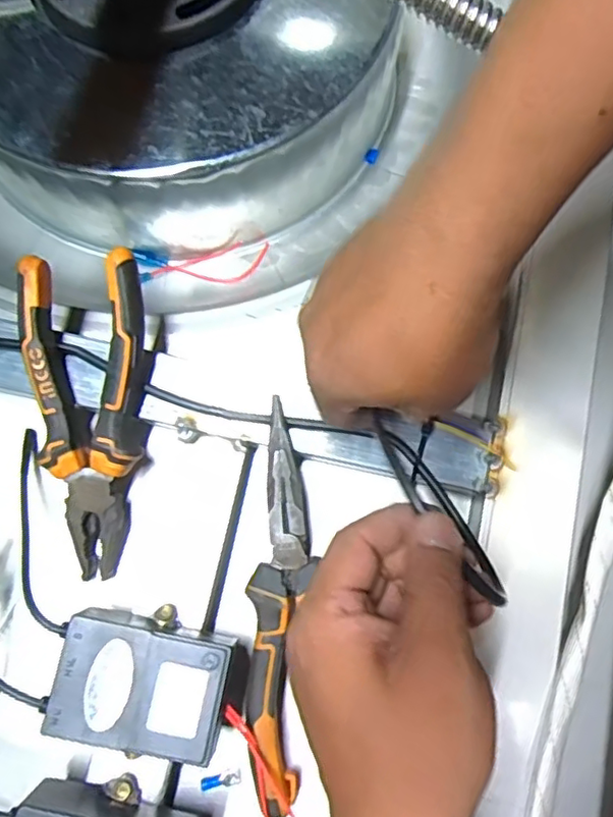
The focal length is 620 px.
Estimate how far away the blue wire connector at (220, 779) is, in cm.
32.0
